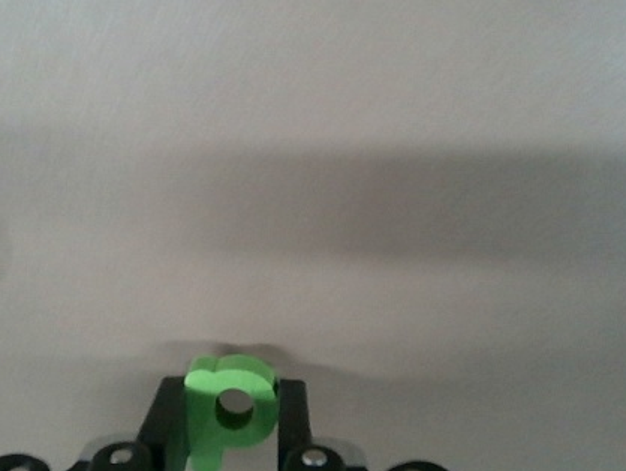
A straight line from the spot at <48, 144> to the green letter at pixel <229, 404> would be 9.0 cm long.
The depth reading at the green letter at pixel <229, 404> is 16.7 cm.
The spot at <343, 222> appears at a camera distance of 16.3 cm.
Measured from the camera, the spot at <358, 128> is 15.7 cm away.
